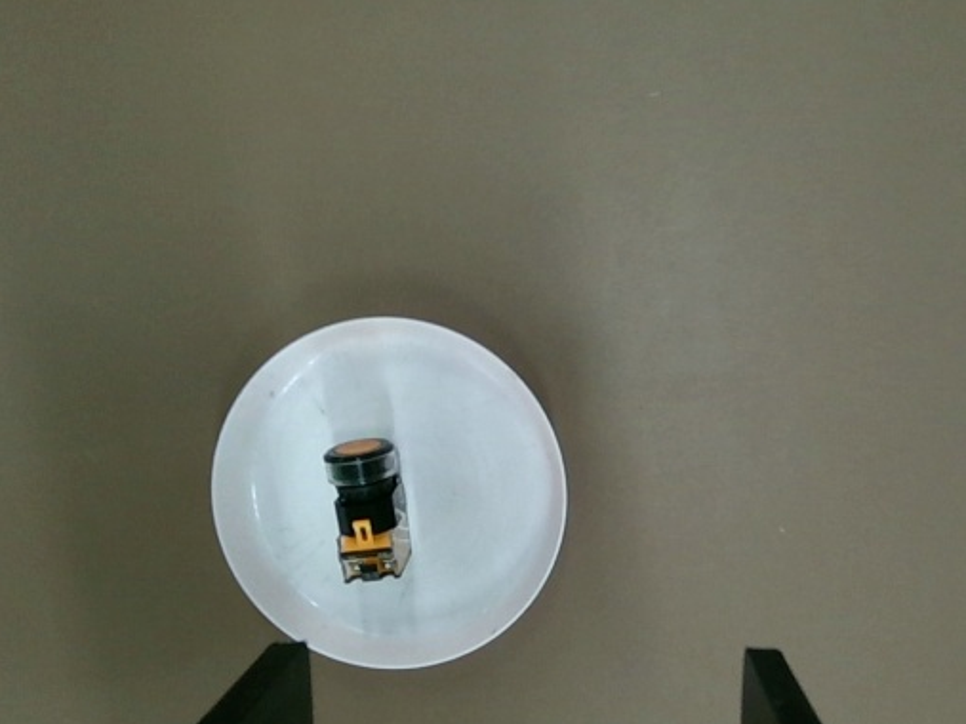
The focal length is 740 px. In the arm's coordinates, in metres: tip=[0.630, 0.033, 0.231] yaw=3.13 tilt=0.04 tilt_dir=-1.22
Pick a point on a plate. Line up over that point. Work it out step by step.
Plate: at (475, 444)
Going straight down, the gripper lands at: (564, 481)
Error right in the picture ≈ -0.046 m
Error up in the picture ≈ 0.018 m
Picture right, in the arm's axes = (cos(yaw), sin(yaw)) = (cos(3.13), sin(3.13)) = (-1.000, 0.012)
Picture up, in the arm's axes = (-sin(yaw), cos(yaw)) = (-0.012, -1.000)
Move = error right × picture right + error up × picture up = -0.046 × (-1.000, 0.012) + 0.018 × (-0.012, -1.000) = (0.046, -0.019) m
New position = tip + move = (0.630, 0.033) + (0.046, -0.019) = (0.676, 0.014) m
Distance to move = √(0.046² + (-0.019)²) = 0.050 m
Lined up before moving (within 0.02 m)? 0.050 ≥ 0.02, so no
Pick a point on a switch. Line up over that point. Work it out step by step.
Switch: at (362, 509)
Going straight down, the gripper lands at: (564, 481)
Error right in the picture ≈ -0.098 m
Error up in the picture ≈ -0.009 m
Picture right, in the arm's axes = (cos(yaw), sin(yaw)) = (cos(3.13), sin(3.13)) = (-1.000, 0.012)
Picture up, in the arm's axes = (-sin(yaw), cos(yaw)) = (-0.012, -1.000)
Move = error right × picture right + error up × picture up = -0.098 × (-1.000, 0.012) + (-0.009) × (-0.012, -1.000) = (0.098, 0.008) m
New position = tip + move = (0.630, 0.033) + (0.098, 0.008) = (0.728, 0.041) m
Distance to move = √(0.098² + 0.008²) = 0.098 m
Lined up before moving (within 0.02 m)? 0.098 ≥ 0.02, so no
